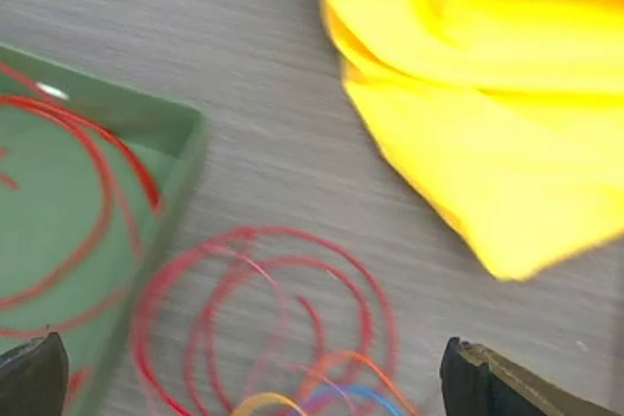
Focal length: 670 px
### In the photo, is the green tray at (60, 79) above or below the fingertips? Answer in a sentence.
In the photo, the green tray at (60, 79) is above the fingertips.

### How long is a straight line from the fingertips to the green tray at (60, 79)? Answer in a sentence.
The green tray at (60, 79) lies roughly 27 cm from the fingertips.

